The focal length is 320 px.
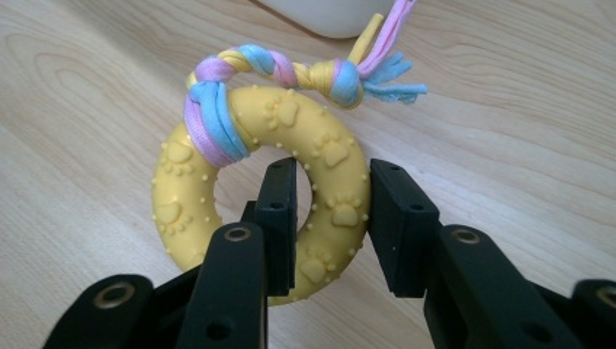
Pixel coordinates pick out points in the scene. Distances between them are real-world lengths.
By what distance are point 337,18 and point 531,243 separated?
161mm

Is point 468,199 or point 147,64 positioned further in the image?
point 147,64

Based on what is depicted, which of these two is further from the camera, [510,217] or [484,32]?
[484,32]

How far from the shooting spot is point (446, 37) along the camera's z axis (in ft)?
0.66

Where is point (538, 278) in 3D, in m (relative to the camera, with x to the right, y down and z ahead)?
(0.118, 0.053, 0.160)

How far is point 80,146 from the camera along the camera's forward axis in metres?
0.19

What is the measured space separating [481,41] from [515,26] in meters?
0.03

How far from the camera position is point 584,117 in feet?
0.59

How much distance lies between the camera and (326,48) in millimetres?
201

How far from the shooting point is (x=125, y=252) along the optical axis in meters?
0.17

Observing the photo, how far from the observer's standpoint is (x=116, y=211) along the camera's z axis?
18.0 centimetres

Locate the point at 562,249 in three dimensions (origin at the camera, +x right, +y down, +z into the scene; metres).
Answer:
(0.133, 0.039, 0.164)

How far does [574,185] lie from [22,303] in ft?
1.00

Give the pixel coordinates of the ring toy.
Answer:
(254, 189)

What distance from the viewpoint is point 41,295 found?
17.0 centimetres

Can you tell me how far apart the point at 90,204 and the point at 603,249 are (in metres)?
0.28

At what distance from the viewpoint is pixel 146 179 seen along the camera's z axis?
18.4cm
